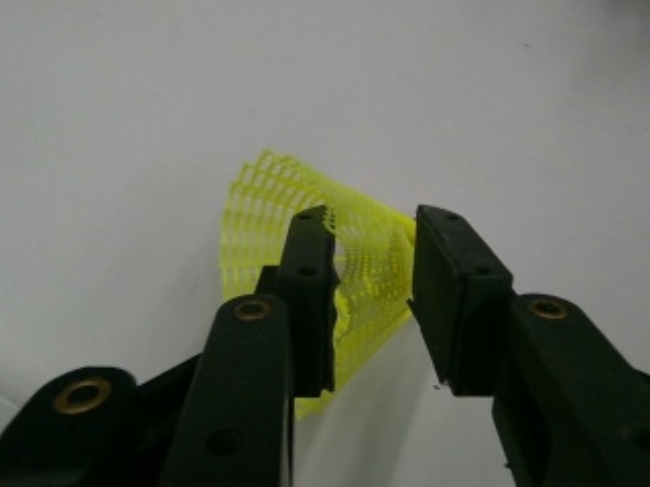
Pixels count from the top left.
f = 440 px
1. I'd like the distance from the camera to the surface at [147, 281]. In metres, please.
0.148
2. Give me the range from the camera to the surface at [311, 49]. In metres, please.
0.207
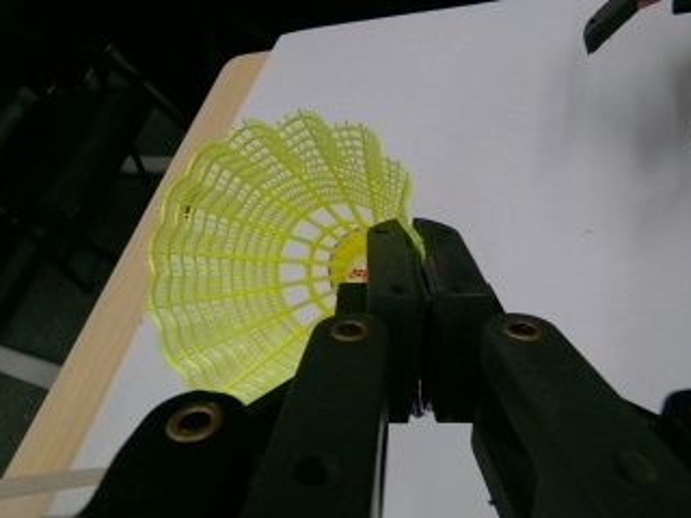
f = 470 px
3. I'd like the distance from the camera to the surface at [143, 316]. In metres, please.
0.469
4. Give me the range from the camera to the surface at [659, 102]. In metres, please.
0.355
